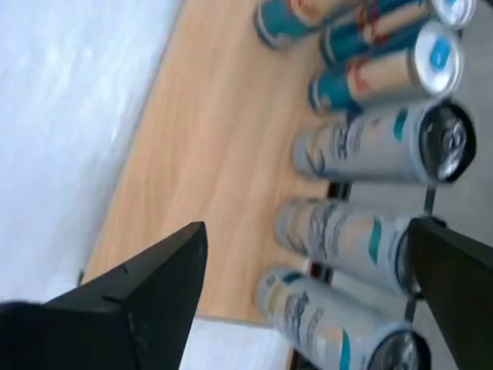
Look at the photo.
Input: How broad is the silver can at pixel (407, 144), in centimetres? Format: JSON
Output: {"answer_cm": 5.3}
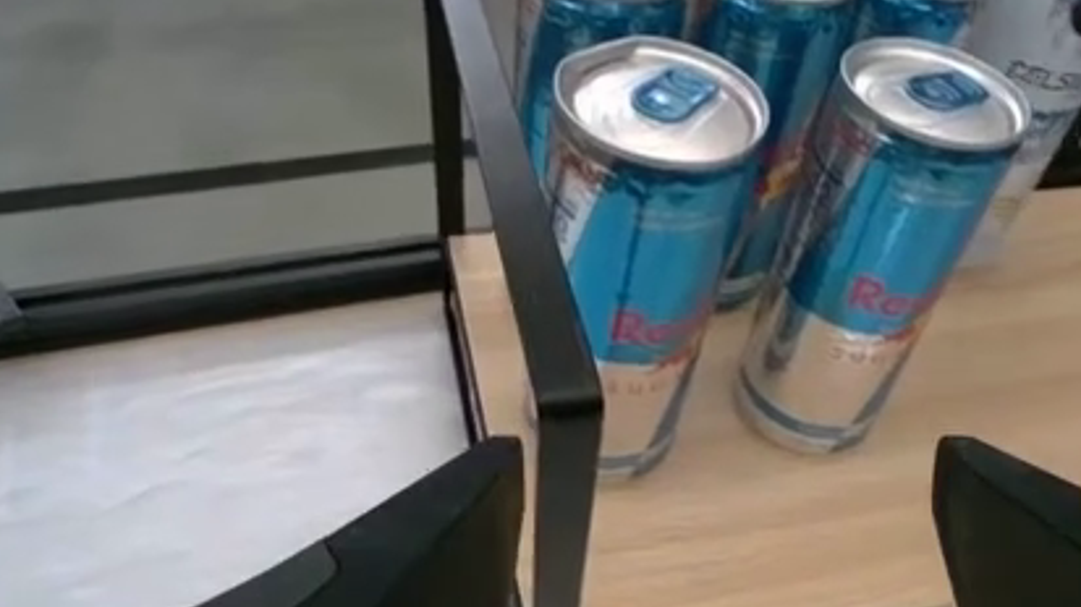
Input: How broad is the silvery canned beverage at pixel (927, 113), in centimetres? Format: JSON
Output: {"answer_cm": 4.6}
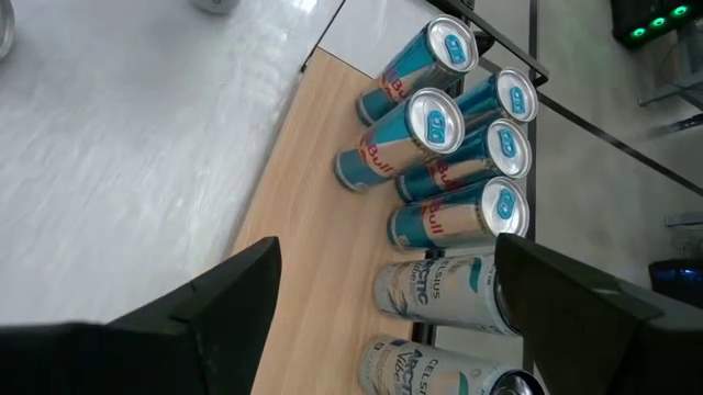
Input: How broad is the silver-topped can at pixel (457, 219), in centimetres? Format: JSON
Output: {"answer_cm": 4.6}
